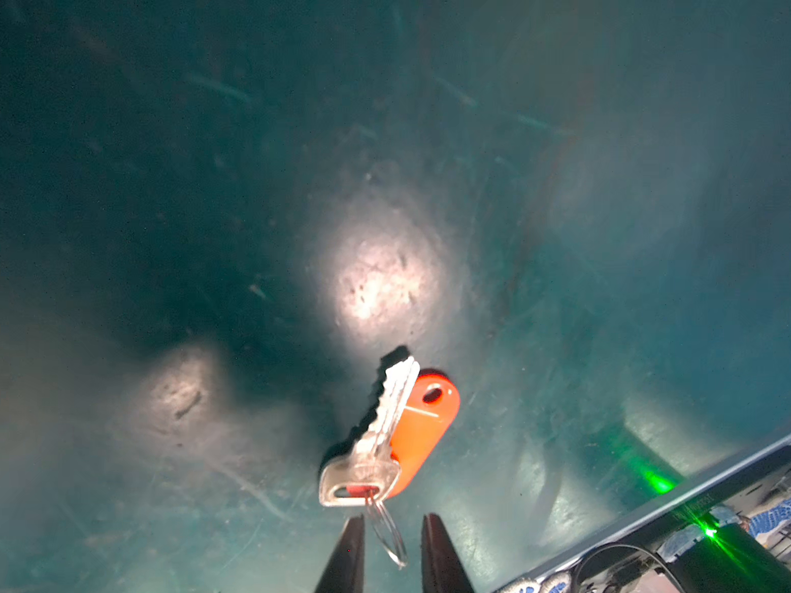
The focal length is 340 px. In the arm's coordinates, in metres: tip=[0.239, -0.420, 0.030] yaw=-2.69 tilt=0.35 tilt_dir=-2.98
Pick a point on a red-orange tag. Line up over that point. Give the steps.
Red-orange tag: at (427, 417)
Where the gripper would land: (371, 485)
Gap right in the image ≈ 0.018 m
Gap up in the image ≈ 0.021 m
Image right, in the arm's axes = (cos(yaw), sin(yaw)) = (cos(-2.69), sin(-2.69)) = (-0.900, -0.436)
Image up, in the arm's axes = (-sin(yaw), cos(yaw)) = (0.436, -0.900)
Move = gap right · image right + gap up · image up = 0.018 · (-0.900, -0.436) + 0.021 · (0.436, -0.900) = (-0.007, -0.027) m
Target = tip + move = (0.239, -0.420) + (-0.007, -0.027) = (0.232, -0.447) m
Distance to move = √((-0.007)² + (-0.027)²) = 0.028 m
Lined up before the move (within 0.02 m)? 0.028 ≥ 0.02, so no
